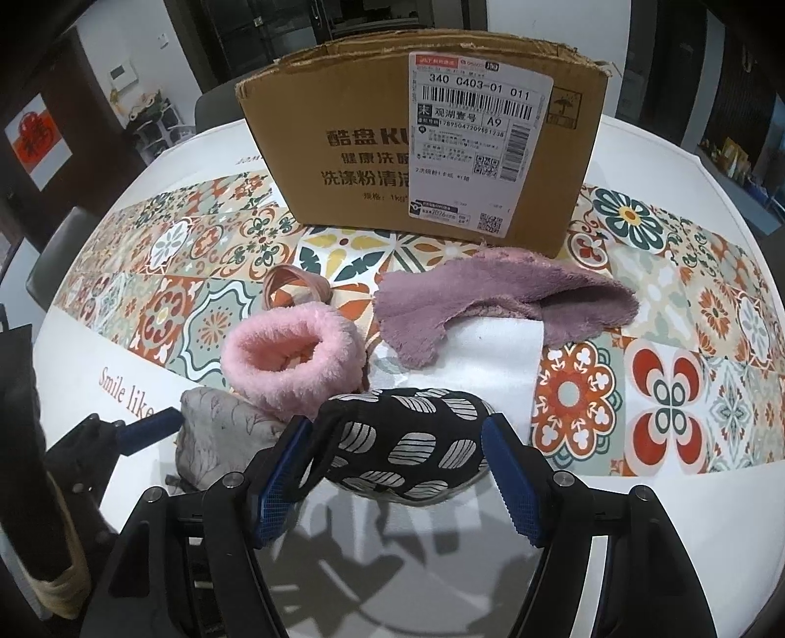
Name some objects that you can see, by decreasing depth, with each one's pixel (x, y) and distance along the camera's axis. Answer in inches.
- pink fluffy headband: [287, 361], 6.9 in
- purple cloth: [573, 303], 6.8 in
- white paper sheet: [496, 360], 6.5 in
- gray cloth: [221, 433], 5.8 in
- brown cardboard box: [312, 107], 5.6 in

